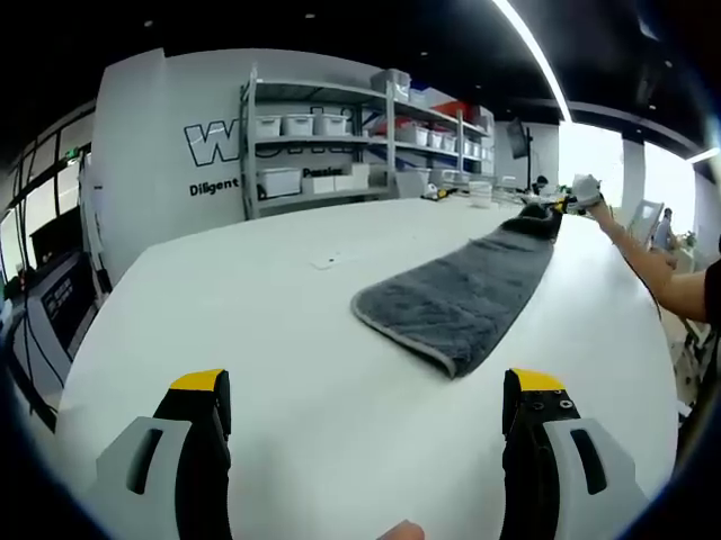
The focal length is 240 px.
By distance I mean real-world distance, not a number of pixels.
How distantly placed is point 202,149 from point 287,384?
2.592m

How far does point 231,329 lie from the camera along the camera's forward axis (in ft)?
0.773

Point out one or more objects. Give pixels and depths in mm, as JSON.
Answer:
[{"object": "white table", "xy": [282, 338], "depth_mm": 227}, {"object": "dark grey towel", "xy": [468, 293], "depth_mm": 295}]

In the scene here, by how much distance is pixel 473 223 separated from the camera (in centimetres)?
72.0

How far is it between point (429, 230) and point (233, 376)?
0.577m

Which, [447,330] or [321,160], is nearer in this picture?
[447,330]

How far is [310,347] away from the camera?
21.6cm

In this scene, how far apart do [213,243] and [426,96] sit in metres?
4.385

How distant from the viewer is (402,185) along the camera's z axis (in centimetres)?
245.1

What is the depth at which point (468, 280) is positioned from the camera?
328 millimetres

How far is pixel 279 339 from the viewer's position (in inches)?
8.84

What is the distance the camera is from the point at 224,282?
0.343m

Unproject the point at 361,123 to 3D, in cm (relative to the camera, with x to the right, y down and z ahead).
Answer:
(-5.9, -193.1, 273.3)

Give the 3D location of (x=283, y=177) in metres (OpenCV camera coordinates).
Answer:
(-0.786, -0.883, 2.074)

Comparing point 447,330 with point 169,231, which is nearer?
point 447,330

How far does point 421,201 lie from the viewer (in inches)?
46.66

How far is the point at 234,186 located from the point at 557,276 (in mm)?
2620

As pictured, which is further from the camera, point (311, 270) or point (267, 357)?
point (311, 270)
